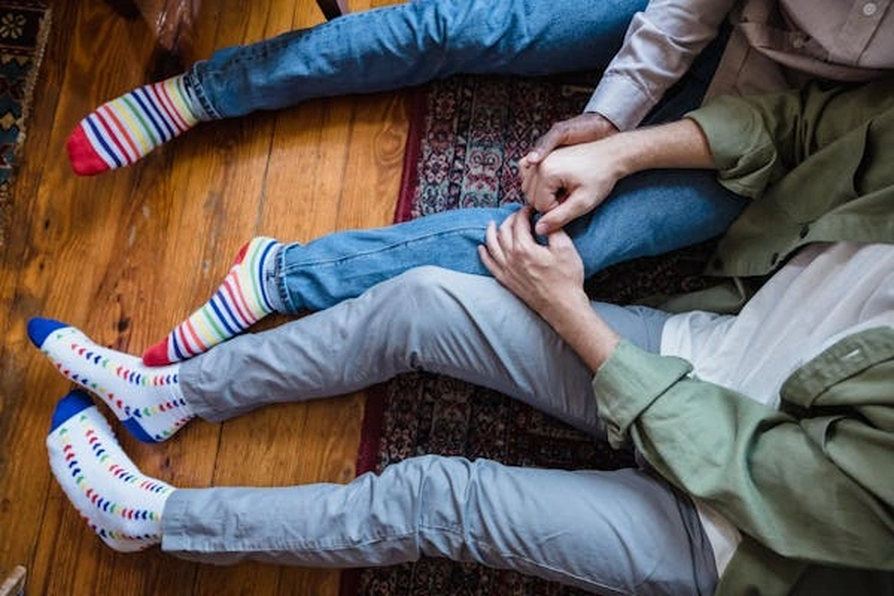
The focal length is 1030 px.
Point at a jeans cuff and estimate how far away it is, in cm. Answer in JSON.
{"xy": [200, 96], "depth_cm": 154.9}
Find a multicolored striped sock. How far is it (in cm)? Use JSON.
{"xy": [103, 477], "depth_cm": 145.5}
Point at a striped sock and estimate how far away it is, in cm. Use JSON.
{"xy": [116, 380], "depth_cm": 148.4}
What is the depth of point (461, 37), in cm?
149.8
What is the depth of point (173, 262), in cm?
158.9
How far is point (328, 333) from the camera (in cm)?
140.2
